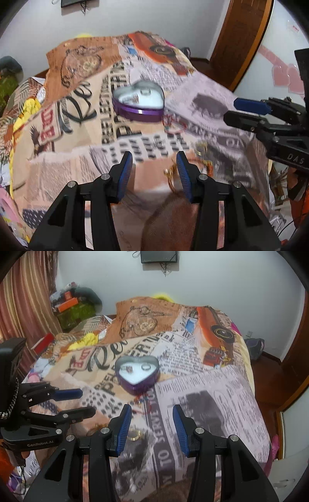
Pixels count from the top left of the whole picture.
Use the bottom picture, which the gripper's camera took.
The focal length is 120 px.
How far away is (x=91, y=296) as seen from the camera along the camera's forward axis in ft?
3.922

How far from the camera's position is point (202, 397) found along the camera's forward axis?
229 millimetres

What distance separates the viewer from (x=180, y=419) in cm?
9.3

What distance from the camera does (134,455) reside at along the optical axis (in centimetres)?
14.4

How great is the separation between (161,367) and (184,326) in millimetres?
347

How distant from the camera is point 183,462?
127mm

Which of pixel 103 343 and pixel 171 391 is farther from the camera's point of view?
pixel 103 343

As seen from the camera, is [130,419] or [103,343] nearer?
[130,419]

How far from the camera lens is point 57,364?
0.366 meters

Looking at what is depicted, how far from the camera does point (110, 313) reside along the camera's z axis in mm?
1533

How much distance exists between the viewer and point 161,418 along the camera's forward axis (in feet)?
0.661

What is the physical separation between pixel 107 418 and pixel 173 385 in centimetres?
15.1

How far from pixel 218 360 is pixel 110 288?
5.405 ft

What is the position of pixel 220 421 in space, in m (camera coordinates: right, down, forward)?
(0.128, 0.079, 0.182)

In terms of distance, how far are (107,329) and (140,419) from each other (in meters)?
0.657

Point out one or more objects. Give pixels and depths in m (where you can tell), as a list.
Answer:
- printed bedspread (203,386): 0.250 m
- heart-shaped tin (137,374): 0.253 m
- gold ring (133,435)
- silvery ring (146,367)

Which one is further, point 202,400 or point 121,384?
point 121,384

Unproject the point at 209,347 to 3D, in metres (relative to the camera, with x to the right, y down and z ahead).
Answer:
(0.264, -0.142, 0.473)
